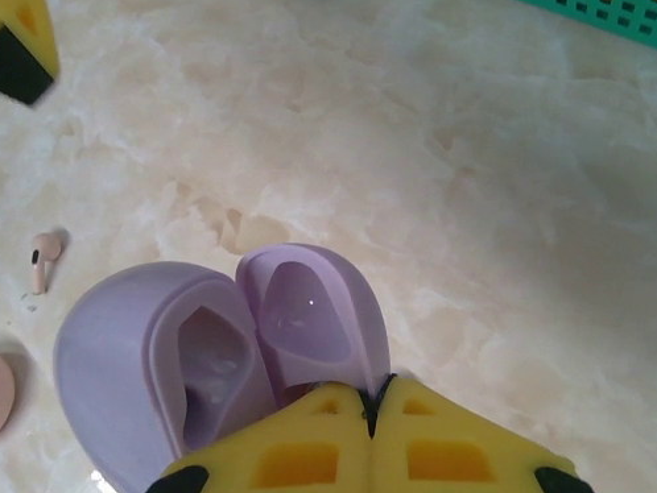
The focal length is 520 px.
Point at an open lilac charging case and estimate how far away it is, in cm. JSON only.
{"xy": [198, 353], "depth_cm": 7.7}
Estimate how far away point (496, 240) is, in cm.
24.2
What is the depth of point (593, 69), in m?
0.264
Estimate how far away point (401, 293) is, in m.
0.242
